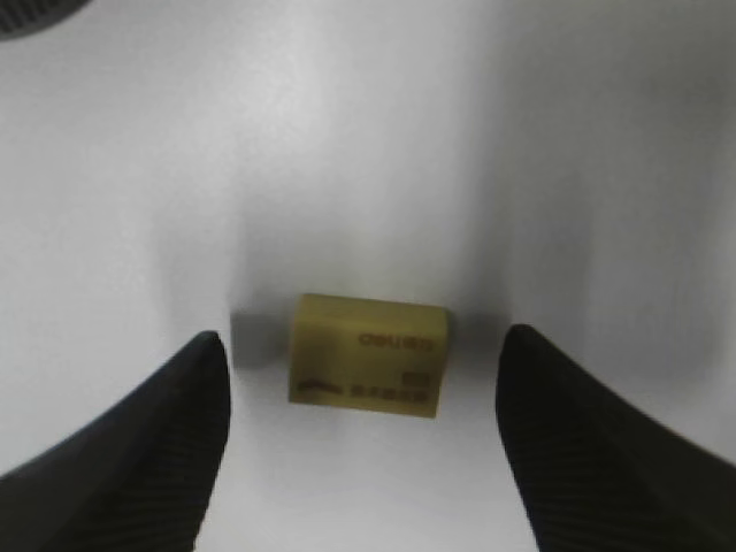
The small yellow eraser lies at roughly 11 cm from the camera.
